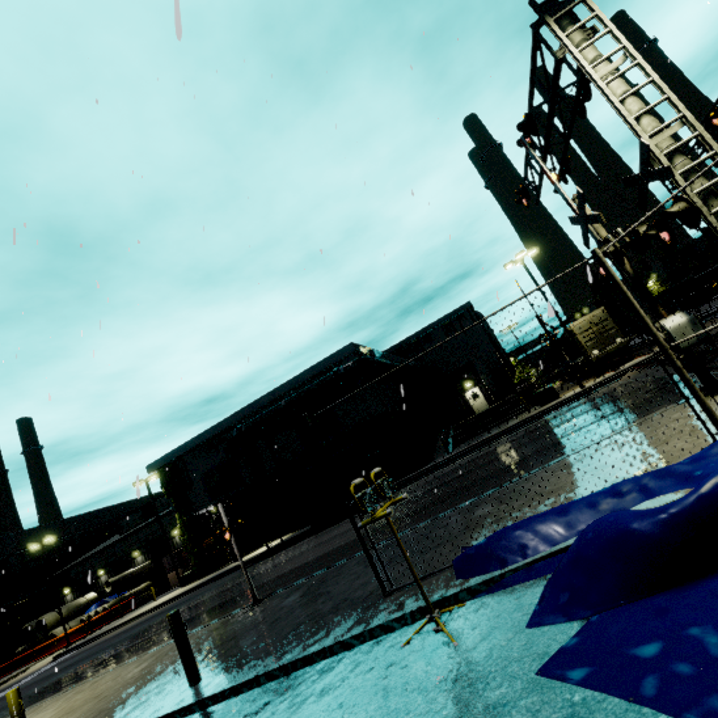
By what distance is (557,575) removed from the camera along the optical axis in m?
4.13

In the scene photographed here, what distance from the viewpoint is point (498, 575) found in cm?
517

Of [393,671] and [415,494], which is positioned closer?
[393,671]

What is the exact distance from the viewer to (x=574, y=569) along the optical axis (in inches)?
155

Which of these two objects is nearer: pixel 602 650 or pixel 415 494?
pixel 602 650

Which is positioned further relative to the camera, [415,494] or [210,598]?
[210,598]

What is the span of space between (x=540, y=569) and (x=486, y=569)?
72 centimetres

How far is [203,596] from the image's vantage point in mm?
23712

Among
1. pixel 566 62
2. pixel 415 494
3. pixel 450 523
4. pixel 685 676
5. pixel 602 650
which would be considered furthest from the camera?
pixel 415 494

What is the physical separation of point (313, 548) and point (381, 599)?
14125 millimetres

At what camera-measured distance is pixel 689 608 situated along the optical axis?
9.91 feet

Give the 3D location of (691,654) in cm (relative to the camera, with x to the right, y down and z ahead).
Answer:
(209, 185, 261)

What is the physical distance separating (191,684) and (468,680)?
5768mm

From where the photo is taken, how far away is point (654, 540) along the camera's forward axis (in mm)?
3488

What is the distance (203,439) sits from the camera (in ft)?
119

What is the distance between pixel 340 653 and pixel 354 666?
674 millimetres

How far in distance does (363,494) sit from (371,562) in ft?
7.43

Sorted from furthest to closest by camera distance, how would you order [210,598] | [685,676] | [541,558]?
[210,598]
[541,558]
[685,676]

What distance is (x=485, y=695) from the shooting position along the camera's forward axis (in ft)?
11.2

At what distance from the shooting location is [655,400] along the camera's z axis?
39.6ft

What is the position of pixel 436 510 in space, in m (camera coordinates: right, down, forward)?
(2.44, 4.66, 13.00)

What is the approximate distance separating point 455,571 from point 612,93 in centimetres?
962

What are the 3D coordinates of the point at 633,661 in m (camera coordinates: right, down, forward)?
(1.85, 2.03, 2.82)
